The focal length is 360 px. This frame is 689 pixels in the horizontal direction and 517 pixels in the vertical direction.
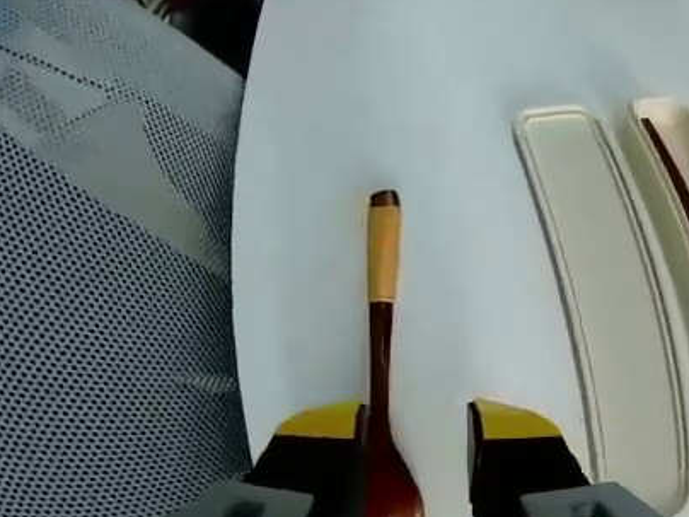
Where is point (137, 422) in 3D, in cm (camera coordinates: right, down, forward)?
(-10.3, 7.8, 14.0)

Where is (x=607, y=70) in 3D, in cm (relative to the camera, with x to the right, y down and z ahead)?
(17.5, -13.1, 17.3)

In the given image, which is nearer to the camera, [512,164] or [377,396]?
[377,396]

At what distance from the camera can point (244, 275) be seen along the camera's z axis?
0.625 ft

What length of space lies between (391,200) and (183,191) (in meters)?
0.12

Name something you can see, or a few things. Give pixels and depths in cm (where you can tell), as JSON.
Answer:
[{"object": "white table", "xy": [442, 50], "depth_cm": 20.7}, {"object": "wooden spoon", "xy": [384, 306], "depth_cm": 16.3}, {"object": "mesh chair", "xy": [33, 272]}, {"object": "empty tray", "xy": [596, 289], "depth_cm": 14.2}]

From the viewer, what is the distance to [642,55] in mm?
170

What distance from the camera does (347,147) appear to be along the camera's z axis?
0.20 metres

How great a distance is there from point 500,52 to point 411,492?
0.858 ft

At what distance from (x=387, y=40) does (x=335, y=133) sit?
0.294 ft

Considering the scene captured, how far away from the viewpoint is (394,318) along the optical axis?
6.47 inches

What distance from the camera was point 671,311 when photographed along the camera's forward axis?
0.411 ft

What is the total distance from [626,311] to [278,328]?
17.3cm

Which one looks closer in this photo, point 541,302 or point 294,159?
point 541,302

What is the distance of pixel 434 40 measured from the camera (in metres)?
0.21

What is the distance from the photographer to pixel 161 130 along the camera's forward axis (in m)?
0.18

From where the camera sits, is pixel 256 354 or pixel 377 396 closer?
pixel 377 396

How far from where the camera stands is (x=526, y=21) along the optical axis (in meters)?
0.20
